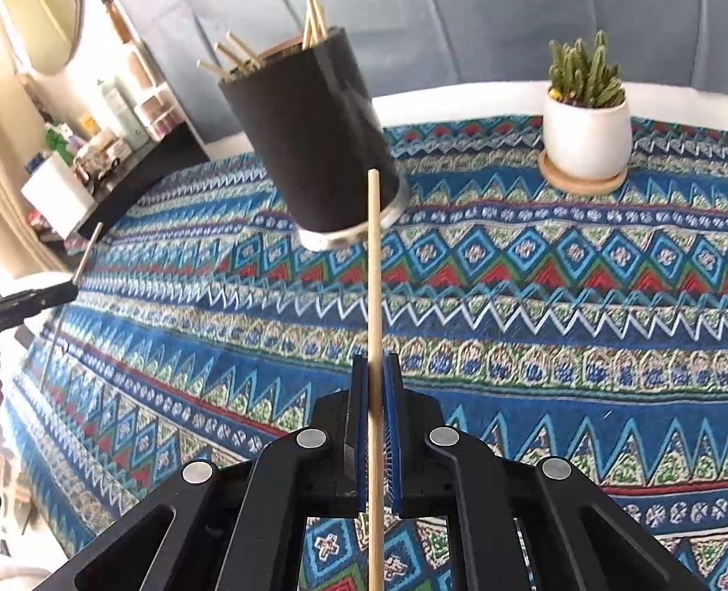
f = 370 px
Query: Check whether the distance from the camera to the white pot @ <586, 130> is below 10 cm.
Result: No
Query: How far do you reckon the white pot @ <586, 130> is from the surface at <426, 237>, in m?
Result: 0.153
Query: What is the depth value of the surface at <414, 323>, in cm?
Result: 23.5
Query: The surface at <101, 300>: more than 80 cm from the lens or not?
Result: No
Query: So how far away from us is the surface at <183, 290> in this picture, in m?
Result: 0.361
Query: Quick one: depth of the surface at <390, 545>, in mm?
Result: 153
